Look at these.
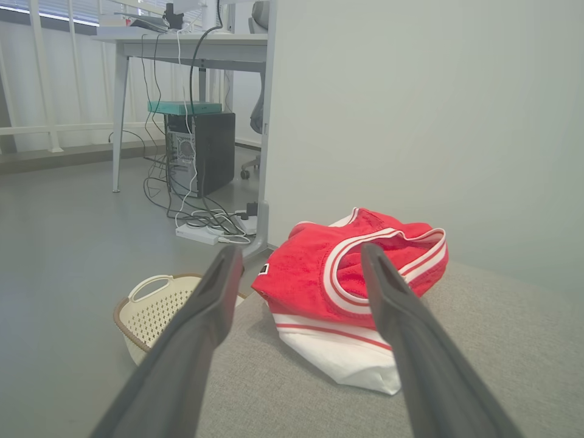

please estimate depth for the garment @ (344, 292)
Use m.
0.258
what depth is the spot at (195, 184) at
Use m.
1.722
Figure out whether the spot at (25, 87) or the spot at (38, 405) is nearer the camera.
spot at (38, 405)
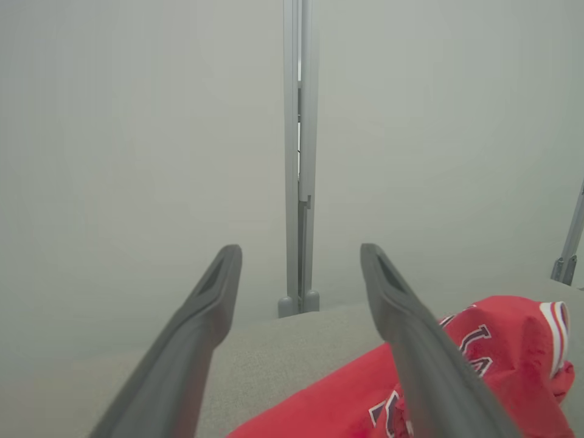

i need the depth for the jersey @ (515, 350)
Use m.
0.233
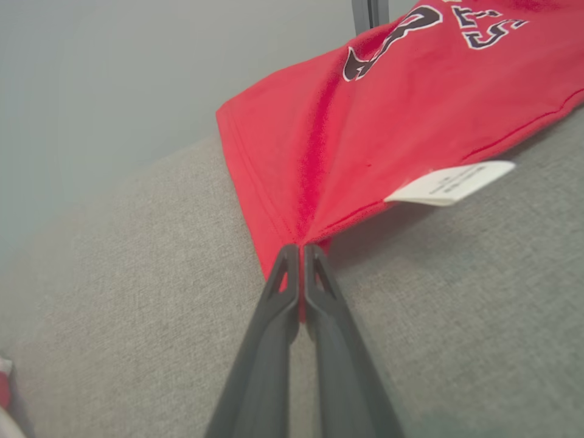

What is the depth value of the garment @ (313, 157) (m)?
0.178
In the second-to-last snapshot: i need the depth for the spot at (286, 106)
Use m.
0.633
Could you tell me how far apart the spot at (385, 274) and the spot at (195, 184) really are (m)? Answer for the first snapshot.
1.744
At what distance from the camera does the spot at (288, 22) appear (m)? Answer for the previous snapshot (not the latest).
0.585
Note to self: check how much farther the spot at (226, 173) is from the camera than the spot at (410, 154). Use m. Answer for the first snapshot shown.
1.167
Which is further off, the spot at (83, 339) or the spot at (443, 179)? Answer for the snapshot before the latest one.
spot at (443, 179)
